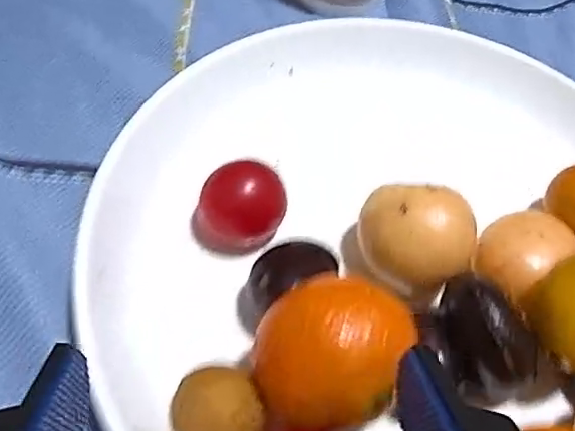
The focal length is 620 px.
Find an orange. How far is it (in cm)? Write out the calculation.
Pixel: (330, 346)
Edges: (297, 427), (360, 279)
Span in the image = √((360 − 297)² + (427 − 279)²) = 161 px
Actual span ≈ 4.3 cm
Depth = focal length × actual span ÷ span in the image = 620 × 4.3 ÷ 161 = 16.6 cm
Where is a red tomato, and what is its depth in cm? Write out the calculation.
Pixel: (241, 205)
Edges: (227, 252), (256, 161)
Span in the image = √((256 − 227)² + (252 − 161)²) = 96 px
Actual span ≈ 3.3 cm
Depth = focal length × actual span ÷ span in the image = 620 × 3.3 ÷ 96 = 21.3 cm
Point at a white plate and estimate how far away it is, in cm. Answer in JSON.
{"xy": [347, 104], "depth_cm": 27.2}
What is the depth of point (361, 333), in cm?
15.3
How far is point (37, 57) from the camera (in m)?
0.293
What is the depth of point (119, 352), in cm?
17.6
